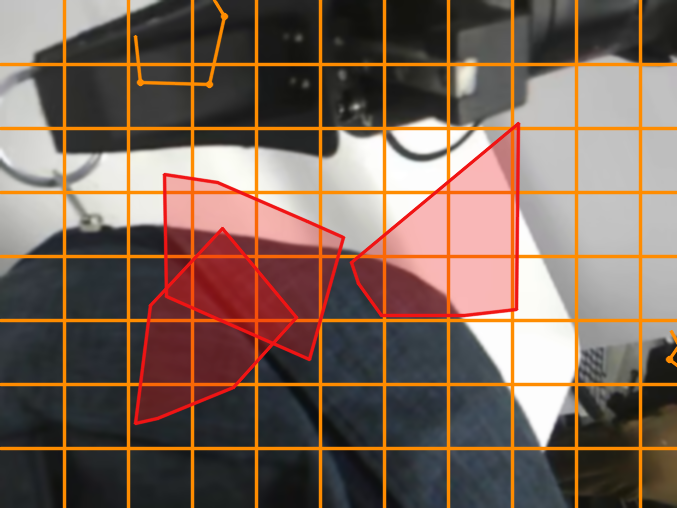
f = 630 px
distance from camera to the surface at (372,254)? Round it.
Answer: About 49 centimeters.
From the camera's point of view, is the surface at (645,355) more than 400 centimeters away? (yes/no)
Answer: no
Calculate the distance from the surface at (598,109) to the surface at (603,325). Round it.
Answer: Approximately 26 centimeters.
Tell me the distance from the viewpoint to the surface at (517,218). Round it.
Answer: Close to 71 centimeters.
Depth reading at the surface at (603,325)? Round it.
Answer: 75 centimeters or so.
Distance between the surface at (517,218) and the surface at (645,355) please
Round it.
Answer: 132 centimeters or so.
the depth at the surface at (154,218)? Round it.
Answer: Depth: 35 centimeters.
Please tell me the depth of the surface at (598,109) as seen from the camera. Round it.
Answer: The depth is 63 centimeters.
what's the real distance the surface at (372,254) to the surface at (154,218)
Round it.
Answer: Roughly 19 centimeters in a straight line.
